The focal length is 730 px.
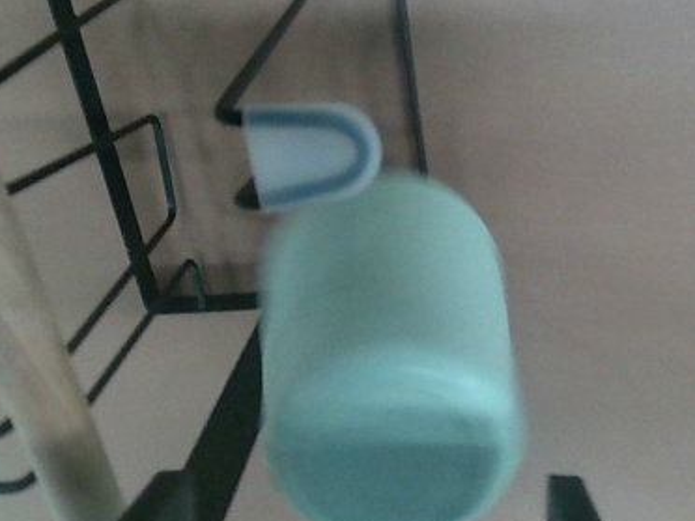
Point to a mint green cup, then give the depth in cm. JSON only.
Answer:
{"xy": [385, 357], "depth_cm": 16.8}

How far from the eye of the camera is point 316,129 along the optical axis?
135 mm

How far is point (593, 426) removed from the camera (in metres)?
0.340

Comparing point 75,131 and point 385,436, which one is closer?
point 385,436

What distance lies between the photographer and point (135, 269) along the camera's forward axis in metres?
0.326

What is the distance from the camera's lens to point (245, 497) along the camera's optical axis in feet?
1.286

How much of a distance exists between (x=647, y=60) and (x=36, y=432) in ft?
0.765

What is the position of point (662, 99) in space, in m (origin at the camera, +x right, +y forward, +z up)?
(0.121, 0.266, 0.062)

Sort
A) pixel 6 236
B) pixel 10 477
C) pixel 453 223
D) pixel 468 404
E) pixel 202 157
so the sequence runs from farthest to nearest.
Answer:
1. pixel 202 157
2. pixel 453 223
3. pixel 10 477
4. pixel 468 404
5. pixel 6 236

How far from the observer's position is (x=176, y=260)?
0.330 metres

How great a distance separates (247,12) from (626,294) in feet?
0.641

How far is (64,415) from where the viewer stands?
14.8 centimetres

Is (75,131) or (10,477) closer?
(10,477)

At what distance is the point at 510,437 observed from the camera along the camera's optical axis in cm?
17.2

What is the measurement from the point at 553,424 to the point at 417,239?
181 mm

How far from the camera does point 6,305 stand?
13.5 cm

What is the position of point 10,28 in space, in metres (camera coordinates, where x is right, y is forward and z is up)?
(-0.131, 0.293, 0.091)

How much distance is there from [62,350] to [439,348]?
0.080 m
